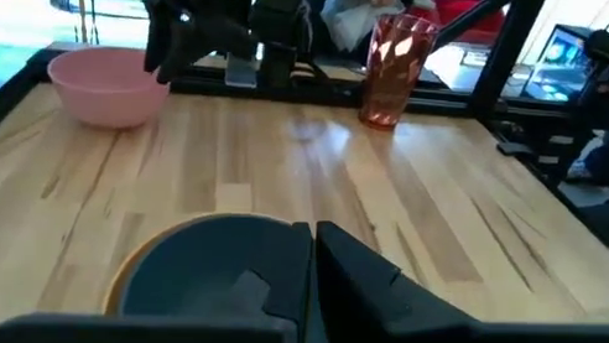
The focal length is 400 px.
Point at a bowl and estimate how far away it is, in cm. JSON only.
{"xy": [113, 95], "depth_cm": 45.9}
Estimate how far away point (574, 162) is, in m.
0.77
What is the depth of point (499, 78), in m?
0.67
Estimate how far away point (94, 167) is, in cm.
45.0
